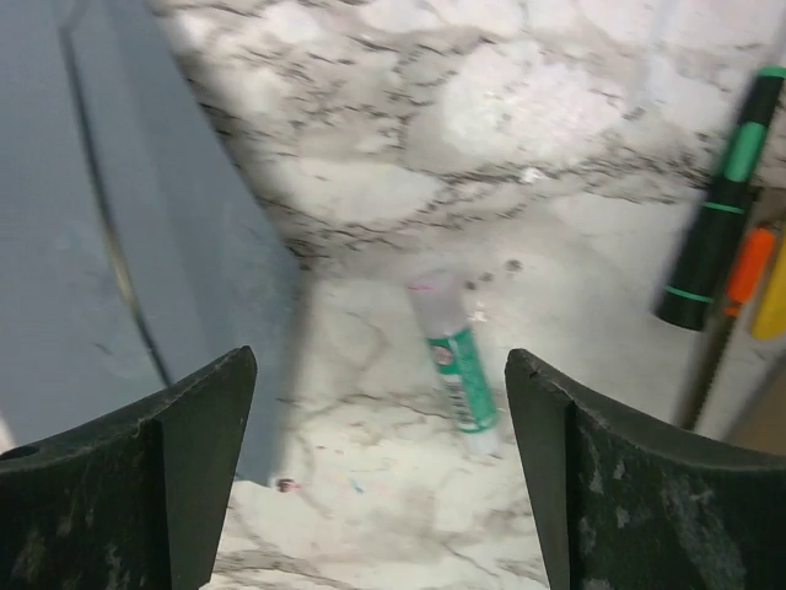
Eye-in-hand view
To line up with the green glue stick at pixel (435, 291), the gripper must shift right.
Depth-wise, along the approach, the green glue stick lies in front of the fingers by 54 mm.
